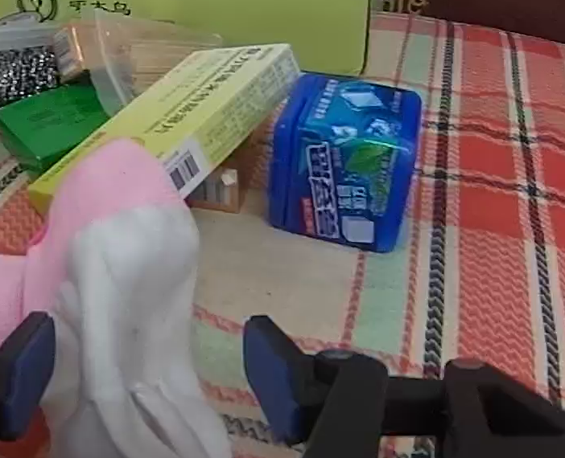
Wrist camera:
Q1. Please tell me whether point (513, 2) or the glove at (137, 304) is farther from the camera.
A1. point (513, 2)

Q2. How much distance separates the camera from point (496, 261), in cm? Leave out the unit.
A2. 25.4

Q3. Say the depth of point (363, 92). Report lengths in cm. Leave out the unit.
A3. 25.1

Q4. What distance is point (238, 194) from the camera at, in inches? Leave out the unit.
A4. 10.4

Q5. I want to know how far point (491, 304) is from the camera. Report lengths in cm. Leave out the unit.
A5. 23.4

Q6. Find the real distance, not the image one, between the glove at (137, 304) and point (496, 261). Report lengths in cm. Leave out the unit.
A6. 17.5

